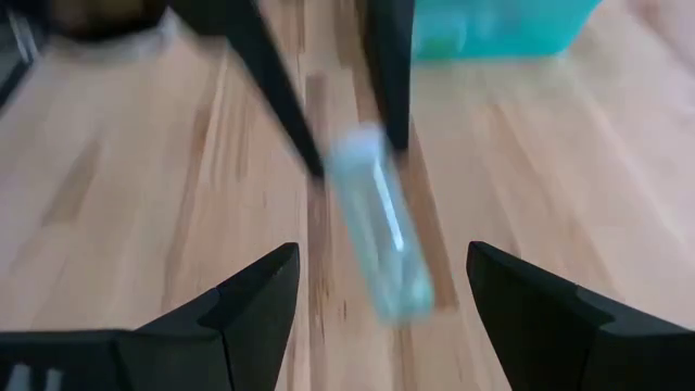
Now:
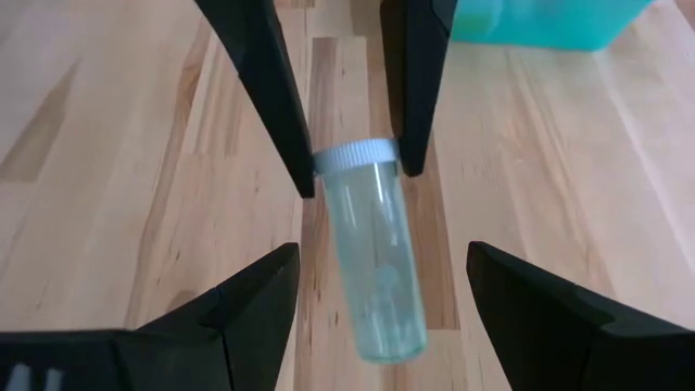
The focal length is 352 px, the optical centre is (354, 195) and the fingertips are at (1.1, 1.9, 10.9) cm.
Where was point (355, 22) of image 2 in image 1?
[342, 60]
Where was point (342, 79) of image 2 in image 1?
[333, 107]
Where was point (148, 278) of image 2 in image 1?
[175, 294]
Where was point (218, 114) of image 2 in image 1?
[228, 148]
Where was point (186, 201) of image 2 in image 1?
[204, 222]
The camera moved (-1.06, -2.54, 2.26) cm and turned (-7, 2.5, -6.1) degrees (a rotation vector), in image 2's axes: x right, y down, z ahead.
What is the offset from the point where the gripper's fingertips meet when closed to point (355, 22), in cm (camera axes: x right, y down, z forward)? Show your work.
In image 1: (342, 60)
Lens distortion: small
With the camera's turn undone = (342, 60) rotated by (7, -2.5, 6.1) degrees = (343, 6)
Parallax in y = 6 - 22 = -16 px
Pixels from centre = 6 - 195 = -189 px
Depth = (focal length * move down - pixels from centre * move ahead) / parallax = (352 * (-2.54) - (-189) * 2.26) / (-16) = (-894.08 - (-427.14)) / (-16) = -466.94 / (-16) = 29.2 cm
Right of the camera = (x - centre x) * depth / focal length = (355 - 354) * 29.2 / 352 = 0.1 cm
Down from the camera = (y - centre y) * depth / focal length = (22 - 195) * 29.2 / 352 = -14.4 cm
Offset = (right, down, depth) - fingertips = (0.1, -14.4, 29.2) - (1.1, 1.9, 10.9) = (-1.0, -16.3, 18.3) cm
Between the fingers? no
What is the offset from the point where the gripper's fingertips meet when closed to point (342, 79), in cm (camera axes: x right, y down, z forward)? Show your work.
In image 1: (333, 107)
Lens distortion: small
With the camera's turn undone = (333, 107) rotated by (7, -2.5, 6.1) degrees = (329, 57)
Parallax in y = 57 - 79 = -22 px
Pixels from centre = 57 - 195 = -138 px
Depth = (focal length * move down - pixels from centre * move ahead) / parallax = (352 * (-2.54) - (-138) * 2.26) / (-22) = (-894.08 - (-311.88)) / (-22) = -582.2 / (-22) = 26.5 cm
Right of the camera = (x - centre x) * depth / focal length = (342 - 354) * 26.5 / 352 = -0.9 cm
Down from the camera = (y - centre y) * depth / focal length = (79 - 195) * 26.5 / 352 = -8.7 cm
Offset = (right, down, depth) - fingertips = (-0.9, -8.7, 26.5) - (1.1, 1.9, 10.9) = (-2.0, -10.6, 15.6) cm
Between the fingers? no
